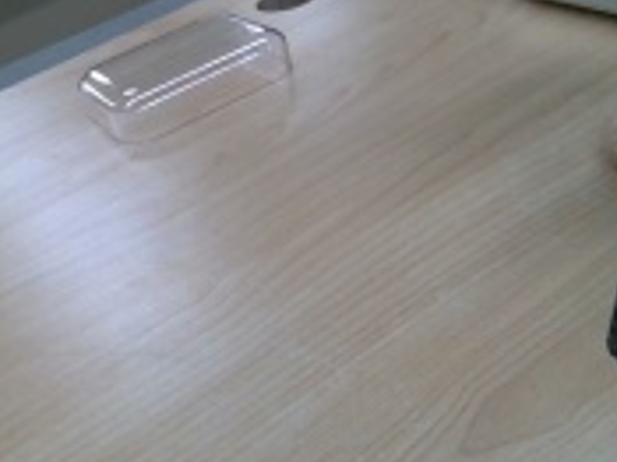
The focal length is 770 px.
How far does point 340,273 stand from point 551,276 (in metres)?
0.083

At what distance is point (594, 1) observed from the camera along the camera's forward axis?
481 mm

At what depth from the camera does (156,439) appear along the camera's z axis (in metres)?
0.287

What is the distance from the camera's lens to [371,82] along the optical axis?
1.578 feet

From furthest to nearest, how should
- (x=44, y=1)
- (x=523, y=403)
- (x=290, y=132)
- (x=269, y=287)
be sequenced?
(x=44, y=1) → (x=290, y=132) → (x=269, y=287) → (x=523, y=403)

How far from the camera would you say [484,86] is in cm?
45.3

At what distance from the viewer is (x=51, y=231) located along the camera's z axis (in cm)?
41.4

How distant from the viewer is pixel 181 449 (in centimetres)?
28.2

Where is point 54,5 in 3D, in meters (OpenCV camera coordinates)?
(-0.514, -0.461, 1.478)

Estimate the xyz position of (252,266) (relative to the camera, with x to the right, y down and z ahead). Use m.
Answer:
(-0.027, 0.016, 0.360)

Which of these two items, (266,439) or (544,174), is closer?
(266,439)

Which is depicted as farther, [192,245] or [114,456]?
[192,245]

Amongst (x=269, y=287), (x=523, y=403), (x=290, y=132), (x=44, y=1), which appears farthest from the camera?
(x=44, y=1)

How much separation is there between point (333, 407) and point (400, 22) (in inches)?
13.05

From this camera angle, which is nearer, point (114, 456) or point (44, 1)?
point (114, 456)

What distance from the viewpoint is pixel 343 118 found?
0.453 meters

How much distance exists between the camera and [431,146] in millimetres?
412

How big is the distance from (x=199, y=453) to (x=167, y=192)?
0.593 feet

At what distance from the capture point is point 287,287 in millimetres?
344

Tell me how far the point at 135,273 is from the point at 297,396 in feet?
0.385

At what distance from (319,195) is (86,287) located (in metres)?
0.126

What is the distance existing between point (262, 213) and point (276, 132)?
0.079 metres

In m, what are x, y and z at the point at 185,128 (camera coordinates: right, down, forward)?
(-0.079, -0.065, 0.482)
